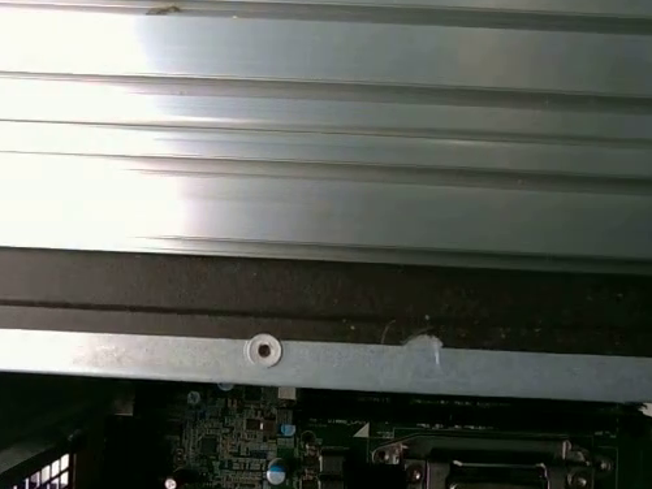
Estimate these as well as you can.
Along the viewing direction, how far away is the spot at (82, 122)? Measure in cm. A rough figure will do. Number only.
26

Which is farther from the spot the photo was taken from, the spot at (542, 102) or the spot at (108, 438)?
spot at (542, 102)

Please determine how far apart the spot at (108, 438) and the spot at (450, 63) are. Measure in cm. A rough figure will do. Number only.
23

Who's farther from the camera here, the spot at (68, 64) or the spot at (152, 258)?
spot at (68, 64)

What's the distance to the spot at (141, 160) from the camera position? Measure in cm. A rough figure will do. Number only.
26

